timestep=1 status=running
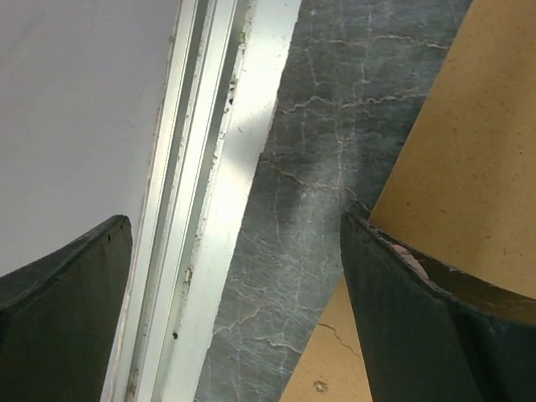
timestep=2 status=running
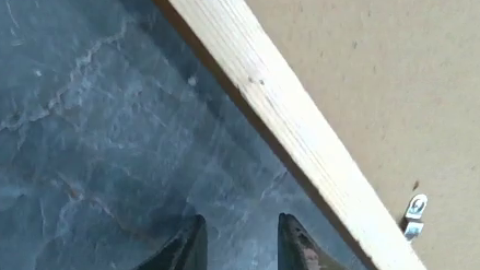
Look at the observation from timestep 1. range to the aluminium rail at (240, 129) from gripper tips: 0.046 metres
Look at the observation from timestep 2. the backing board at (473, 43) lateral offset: 0.080 metres right
